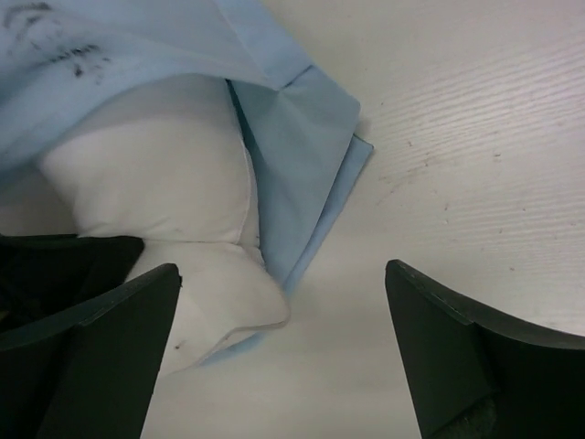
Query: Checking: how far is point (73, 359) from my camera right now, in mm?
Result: 79 millimeters.
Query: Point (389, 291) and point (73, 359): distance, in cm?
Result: 11 centimeters.
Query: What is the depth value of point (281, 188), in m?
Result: 0.29 meters.
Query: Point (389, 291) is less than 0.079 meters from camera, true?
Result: No.
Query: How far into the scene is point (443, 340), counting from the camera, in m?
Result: 0.09 meters.
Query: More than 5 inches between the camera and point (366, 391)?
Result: Yes.
